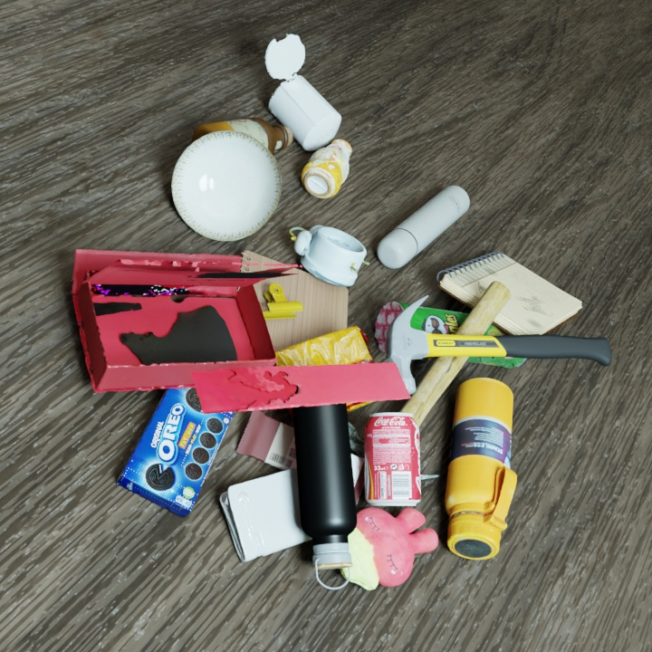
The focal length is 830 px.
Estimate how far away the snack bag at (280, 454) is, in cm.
97.3
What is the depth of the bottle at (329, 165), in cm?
126.2
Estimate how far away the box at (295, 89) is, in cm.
127.3
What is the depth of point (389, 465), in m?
0.935
